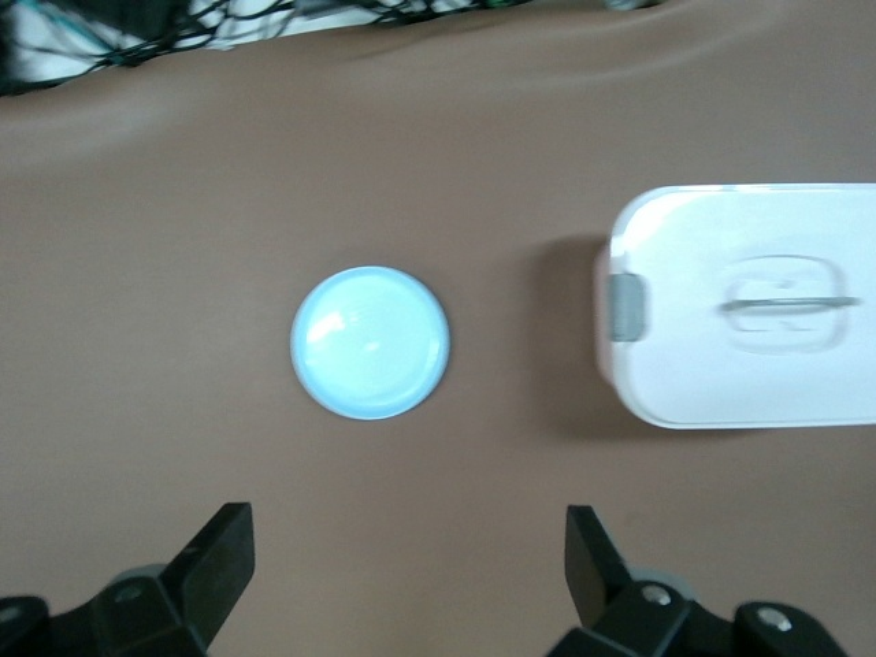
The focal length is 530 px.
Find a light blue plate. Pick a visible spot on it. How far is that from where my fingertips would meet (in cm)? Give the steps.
Where the fingertips would meet: at (409, 535), depth ≈ 16.4 cm
Light blue plate: at (370, 341), depth ≈ 65.8 cm
Forward = object depth − fingertip depth = 65.8 − 16.4 = 49.4 cm
Right of the fingertips ≈ -7.9 cm
Down from the fingertips ≈ -5.3 cm
Straight-line distance = √(forward² + right² + down²) = √(49.4² + (-7.9)² + (-5.3)²) = 50.3 cm
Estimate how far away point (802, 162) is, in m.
0.671
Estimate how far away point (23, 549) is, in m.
0.655
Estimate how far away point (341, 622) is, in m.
0.662
